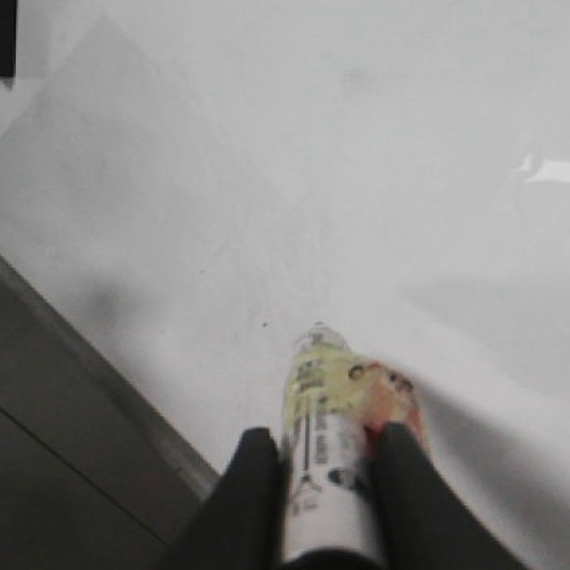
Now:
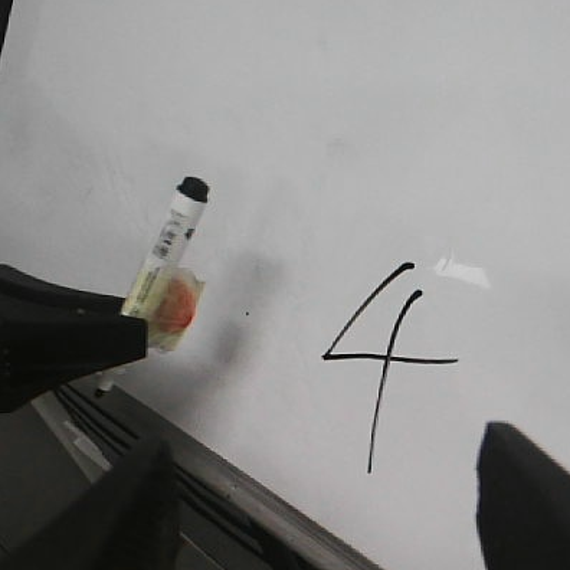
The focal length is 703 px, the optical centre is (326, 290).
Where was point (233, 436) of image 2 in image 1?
hidden
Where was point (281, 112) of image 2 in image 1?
[282, 34]
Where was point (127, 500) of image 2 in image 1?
on the gripper
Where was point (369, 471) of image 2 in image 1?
hidden
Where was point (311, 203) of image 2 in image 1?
[328, 162]
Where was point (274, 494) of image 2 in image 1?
hidden
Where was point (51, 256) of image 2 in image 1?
[81, 241]
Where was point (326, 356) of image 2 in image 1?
hidden
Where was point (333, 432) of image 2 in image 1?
hidden
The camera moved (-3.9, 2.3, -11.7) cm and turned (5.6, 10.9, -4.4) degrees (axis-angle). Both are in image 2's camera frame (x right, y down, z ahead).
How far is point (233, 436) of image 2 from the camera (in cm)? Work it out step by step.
Match in image 1: hidden, so can't triangulate
Depth by eye ~ 41.9 cm
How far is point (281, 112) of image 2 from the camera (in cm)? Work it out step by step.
Match in image 1: (282, 34)
Lens distortion: small
Corrected for the turn = (282, 34) rotated by (-5.6, -10.9, 4.4) degrees = (165, 96)
Parallax in x = 165 - 281 = -116 px
Pixels from centre = 165 - 326 = -161 px
Depth = (focal length * move right - pixels from centre * move ahead) / parallax = (703 * (-3.9) - (-161) * (-11.7)) / (-116) = (-2741.7 - 1883.7) / (-116) = -4625.4 / (-116) = 39.9 cm
